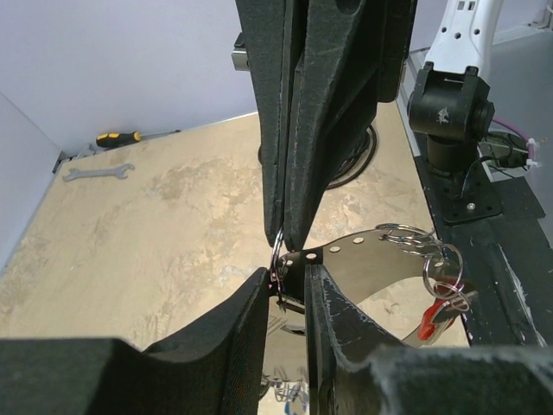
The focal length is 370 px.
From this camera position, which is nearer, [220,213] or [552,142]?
[552,142]

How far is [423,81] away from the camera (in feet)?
1.28

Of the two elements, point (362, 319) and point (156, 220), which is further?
point (156, 220)

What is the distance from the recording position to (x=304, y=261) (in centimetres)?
13.8

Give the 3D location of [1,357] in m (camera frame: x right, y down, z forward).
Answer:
(-0.024, 0.013, 0.035)

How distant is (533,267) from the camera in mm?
374

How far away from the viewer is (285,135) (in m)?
0.12

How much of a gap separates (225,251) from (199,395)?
496mm

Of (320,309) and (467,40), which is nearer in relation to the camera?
(320,309)

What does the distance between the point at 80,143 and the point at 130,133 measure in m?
0.14

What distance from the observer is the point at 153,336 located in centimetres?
49.2

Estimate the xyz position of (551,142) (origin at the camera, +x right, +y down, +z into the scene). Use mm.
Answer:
(367, -87, 459)

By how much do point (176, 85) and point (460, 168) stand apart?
1.840ft

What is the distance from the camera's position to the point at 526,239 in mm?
395

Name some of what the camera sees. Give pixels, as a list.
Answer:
- keyring [363, 255]
- keys [436, 316]

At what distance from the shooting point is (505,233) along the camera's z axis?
0.41 metres

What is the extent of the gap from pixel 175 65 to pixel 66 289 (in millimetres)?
434

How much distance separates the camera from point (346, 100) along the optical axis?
126 mm
